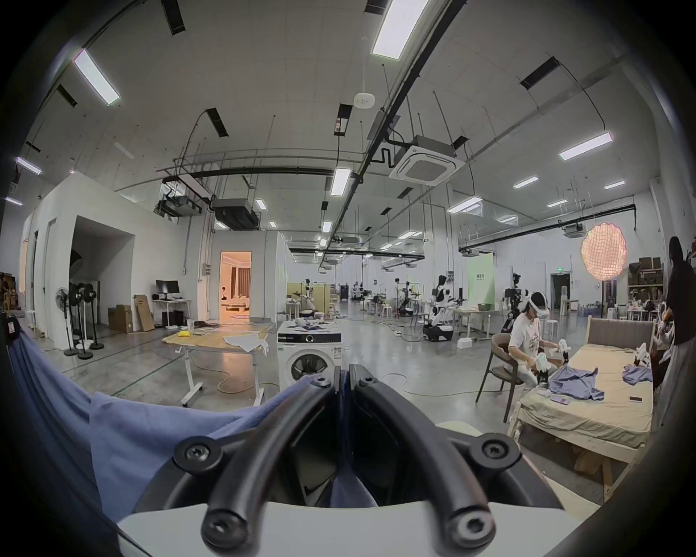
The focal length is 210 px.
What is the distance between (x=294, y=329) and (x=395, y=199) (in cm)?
822.7

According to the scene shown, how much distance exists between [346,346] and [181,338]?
3383 mm

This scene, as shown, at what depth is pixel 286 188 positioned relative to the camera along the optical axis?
762.2cm

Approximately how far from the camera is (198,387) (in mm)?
1724

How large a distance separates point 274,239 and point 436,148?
559.5cm

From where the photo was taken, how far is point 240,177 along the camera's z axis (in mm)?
6485

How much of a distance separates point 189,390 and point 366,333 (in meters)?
4.620

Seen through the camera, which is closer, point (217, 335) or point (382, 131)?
point (217, 335)

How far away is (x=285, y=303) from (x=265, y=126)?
18.870 feet

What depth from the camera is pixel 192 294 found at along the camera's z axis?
5.160 meters

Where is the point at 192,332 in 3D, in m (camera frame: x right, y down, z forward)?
(-1.643, 0.566, 1.722)

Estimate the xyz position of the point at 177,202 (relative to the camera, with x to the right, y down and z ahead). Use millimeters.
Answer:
(-4690, -2113, 4136)

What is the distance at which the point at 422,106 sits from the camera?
343.5 centimetres

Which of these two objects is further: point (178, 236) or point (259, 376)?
point (178, 236)

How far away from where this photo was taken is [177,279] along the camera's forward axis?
4949 millimetres

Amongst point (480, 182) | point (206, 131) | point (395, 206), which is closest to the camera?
point (206, 131)

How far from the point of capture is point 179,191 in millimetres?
4287

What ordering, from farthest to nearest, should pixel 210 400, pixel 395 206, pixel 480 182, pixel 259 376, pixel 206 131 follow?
pixel 395 206, pixel 480 182, pixel 206 131, pixel 259 376, pixel 210 400

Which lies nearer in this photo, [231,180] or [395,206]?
[231,180]

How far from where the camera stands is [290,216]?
9.132m

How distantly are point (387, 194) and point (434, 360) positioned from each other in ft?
23.028

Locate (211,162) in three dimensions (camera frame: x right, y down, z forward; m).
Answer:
(-4.319, -3.675, 4.873)

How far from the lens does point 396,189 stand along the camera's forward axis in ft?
25.380
